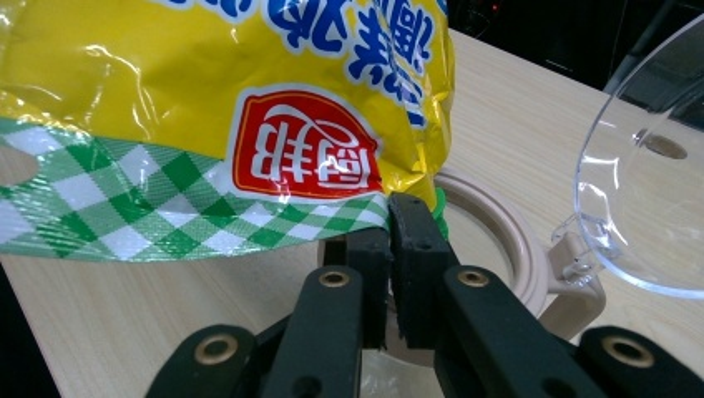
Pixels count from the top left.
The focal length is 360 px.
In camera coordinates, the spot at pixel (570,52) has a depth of 68.5 in.
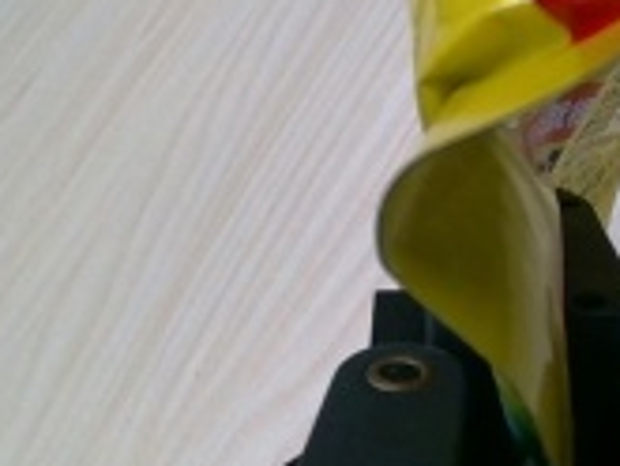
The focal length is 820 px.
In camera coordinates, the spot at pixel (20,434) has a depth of 11.6 in.
